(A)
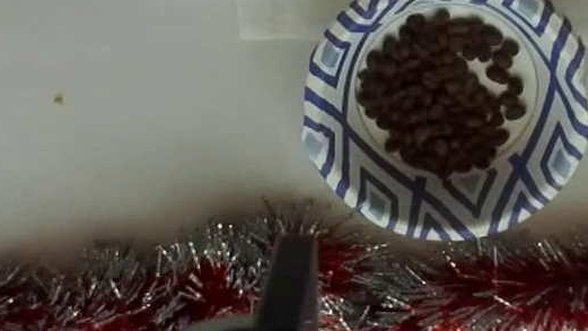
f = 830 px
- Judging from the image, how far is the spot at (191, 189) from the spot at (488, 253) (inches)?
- The actual distance between the spot at (191, 189) and the spot at (488, 253) is close to 7.1 in.
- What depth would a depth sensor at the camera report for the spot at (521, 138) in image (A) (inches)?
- Looking through the camera, the spot at (521, 138) in image (A) is about 18.1 in away.
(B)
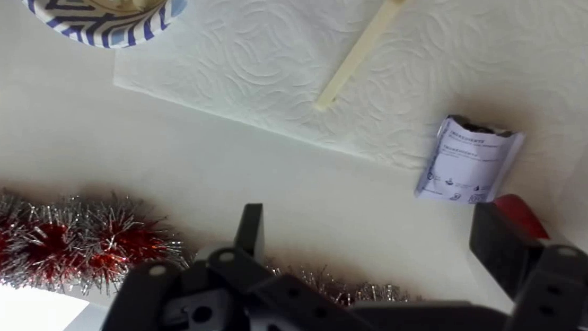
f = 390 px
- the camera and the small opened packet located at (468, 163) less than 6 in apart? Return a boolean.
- false
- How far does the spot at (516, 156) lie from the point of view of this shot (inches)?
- In this image, the depth of the spot at (516, 156) is roughly 11.6 in.
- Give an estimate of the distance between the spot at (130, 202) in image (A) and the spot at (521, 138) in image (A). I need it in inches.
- Between the spot at (130, 202) in image (A) and the spot at (521, 138) in image (A), the distance is 9.3 in.
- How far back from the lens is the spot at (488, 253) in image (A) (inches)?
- The spot at (488, 253) in image (A) lies at roughly 19.1 in from the camera.
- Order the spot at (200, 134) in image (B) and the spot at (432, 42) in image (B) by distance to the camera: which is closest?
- Between the spot at (200, 134) in image (B) and the spot at (432, 42) in image (B), the lens is nearest to the spot at (432, 42) in image (B).
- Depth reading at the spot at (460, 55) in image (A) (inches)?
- Along the camera's viewing axis, the spot at (460, 55) in image (A) is 17.4 in out.
